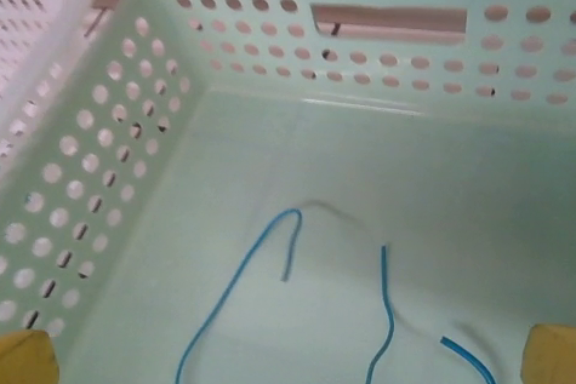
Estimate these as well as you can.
Give the two-axis move, ignoring depth, that centers the gripper on the pale green basket at pixel x=170, y=64. Report lengths in centimetres. Roughly is fine. Format: JSON Use signs: + is right and down.
=> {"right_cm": -6, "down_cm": -1}
Forward gap along the tool axis between gripper tips and the pale green basket at pixel x=170, y=64 in centimetres? Roughly is fine. Format: JSON
=> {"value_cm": 20}
